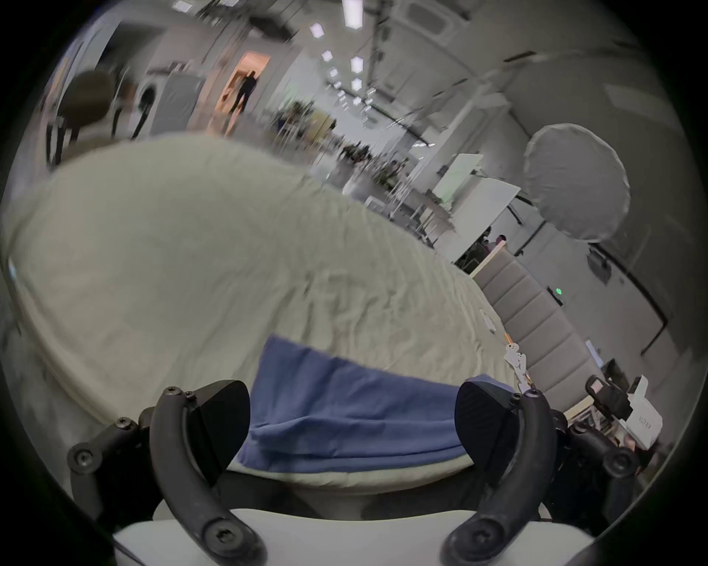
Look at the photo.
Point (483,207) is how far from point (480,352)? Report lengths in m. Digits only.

3.136

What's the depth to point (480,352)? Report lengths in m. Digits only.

0.605

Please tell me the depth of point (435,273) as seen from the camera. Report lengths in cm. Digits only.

91.2

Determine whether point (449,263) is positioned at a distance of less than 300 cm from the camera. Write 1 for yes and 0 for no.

1

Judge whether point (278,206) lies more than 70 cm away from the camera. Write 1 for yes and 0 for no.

0

